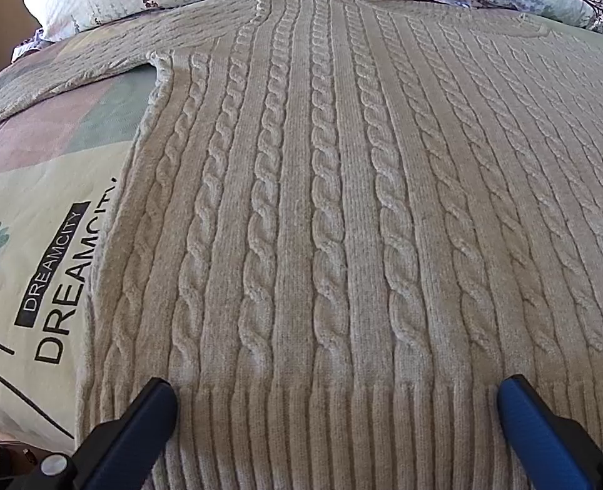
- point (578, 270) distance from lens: 13 centimetres.
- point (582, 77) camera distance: 25 centimetres.
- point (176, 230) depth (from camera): 15 centimetres.
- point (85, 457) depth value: 7 centimetres.
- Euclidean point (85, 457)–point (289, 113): 18 centimetres.
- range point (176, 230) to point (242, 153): 5 centimetres.
